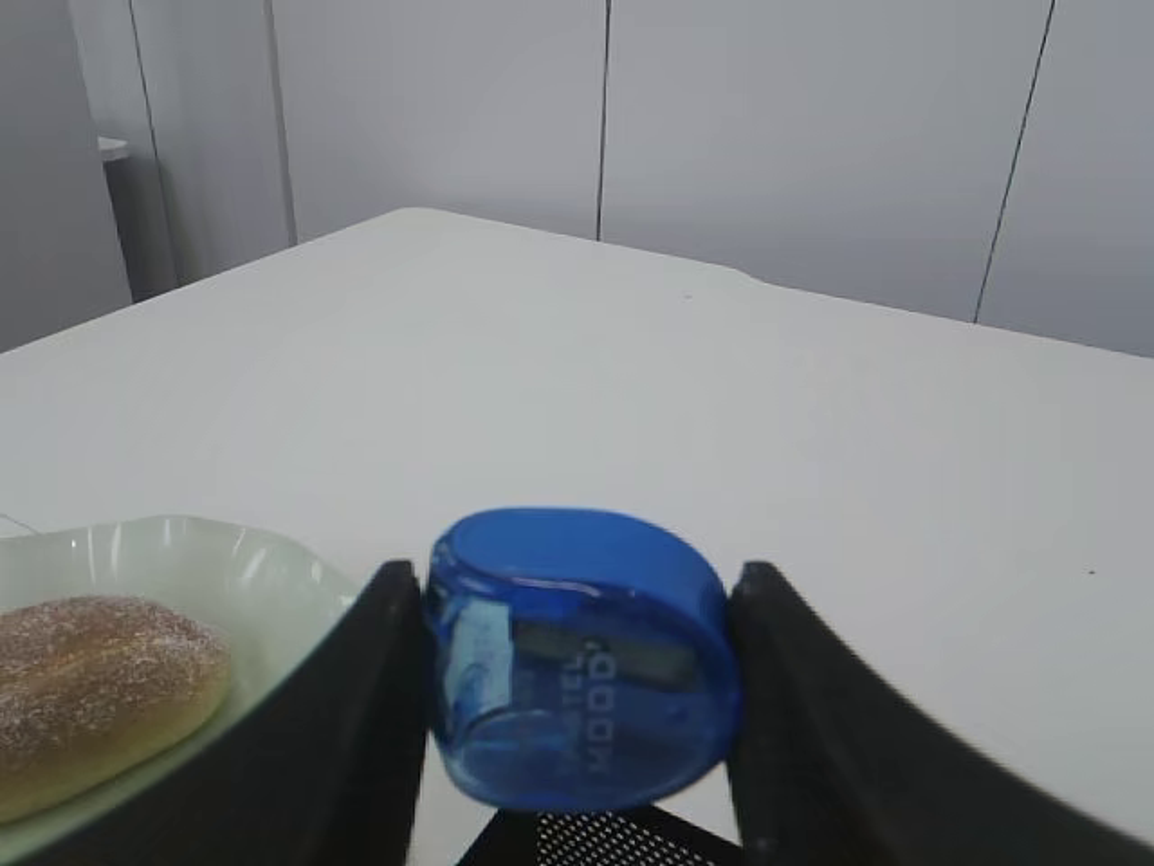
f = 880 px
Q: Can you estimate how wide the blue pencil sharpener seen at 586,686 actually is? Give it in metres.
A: 0.04 m.
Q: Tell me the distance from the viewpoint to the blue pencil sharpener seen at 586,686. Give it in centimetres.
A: 10 cm.
